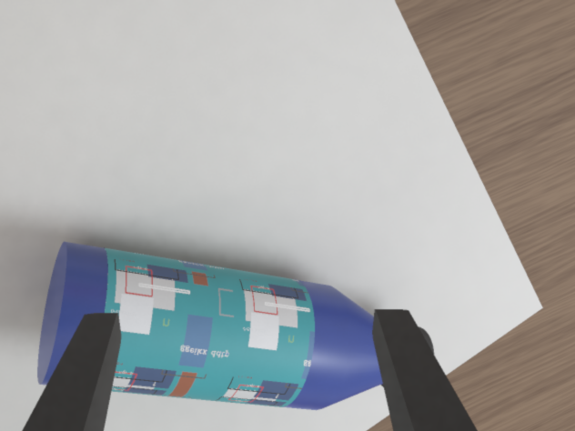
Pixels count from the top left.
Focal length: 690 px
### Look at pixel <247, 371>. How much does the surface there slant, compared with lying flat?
2°.

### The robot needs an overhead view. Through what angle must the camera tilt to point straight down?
30°.

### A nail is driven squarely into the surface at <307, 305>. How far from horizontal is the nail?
25°.

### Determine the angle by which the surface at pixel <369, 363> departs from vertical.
61°.

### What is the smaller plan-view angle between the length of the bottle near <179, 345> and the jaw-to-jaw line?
18°.

